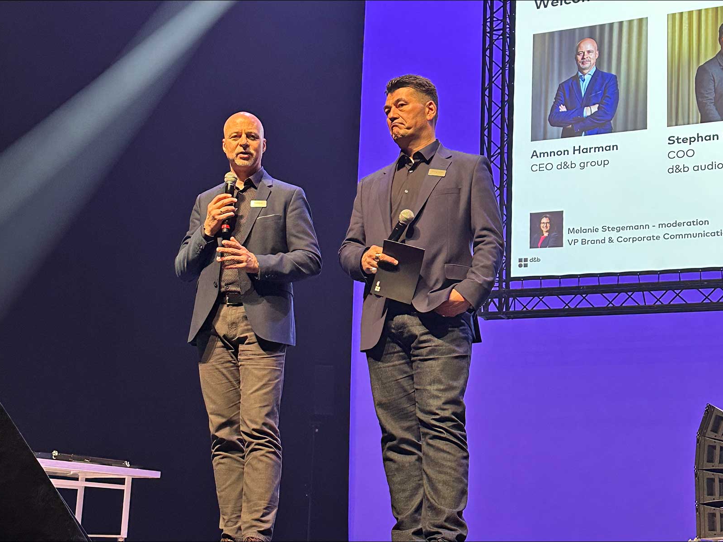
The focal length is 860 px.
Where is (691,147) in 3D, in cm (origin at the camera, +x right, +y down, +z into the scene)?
(183, -68, 474)

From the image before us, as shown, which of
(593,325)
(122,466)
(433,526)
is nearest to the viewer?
(433,526)

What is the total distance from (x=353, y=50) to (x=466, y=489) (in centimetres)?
398

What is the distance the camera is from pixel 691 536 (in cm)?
454

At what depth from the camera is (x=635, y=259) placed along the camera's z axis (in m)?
4.74

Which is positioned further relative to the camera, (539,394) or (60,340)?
(539,394)

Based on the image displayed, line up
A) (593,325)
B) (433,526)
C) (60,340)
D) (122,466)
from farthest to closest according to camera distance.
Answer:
(593,325)
(60,340)
(122,466)
(433,526)

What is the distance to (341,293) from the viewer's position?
5.50m

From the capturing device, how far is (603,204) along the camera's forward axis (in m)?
4.85

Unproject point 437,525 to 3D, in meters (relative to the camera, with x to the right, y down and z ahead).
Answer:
(0.22, 0.74, 2.49)

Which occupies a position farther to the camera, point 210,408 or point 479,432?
point 479,432

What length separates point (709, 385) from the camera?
4675 millimetres

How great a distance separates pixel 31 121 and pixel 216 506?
219 cm

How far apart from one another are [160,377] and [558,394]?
2.27 metres

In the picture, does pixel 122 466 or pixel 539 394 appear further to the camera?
pixel 539 394

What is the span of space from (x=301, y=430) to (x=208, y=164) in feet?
5.38

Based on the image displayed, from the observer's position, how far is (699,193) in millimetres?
4659

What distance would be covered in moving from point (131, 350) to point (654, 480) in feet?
9.44

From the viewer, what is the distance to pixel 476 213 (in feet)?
9.28

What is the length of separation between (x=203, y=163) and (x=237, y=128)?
189 cm

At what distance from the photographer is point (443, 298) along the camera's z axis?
2672 millimetres

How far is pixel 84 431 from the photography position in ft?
13.4

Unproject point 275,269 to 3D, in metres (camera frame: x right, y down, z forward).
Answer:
(-0.29, -0.01, 2.89)
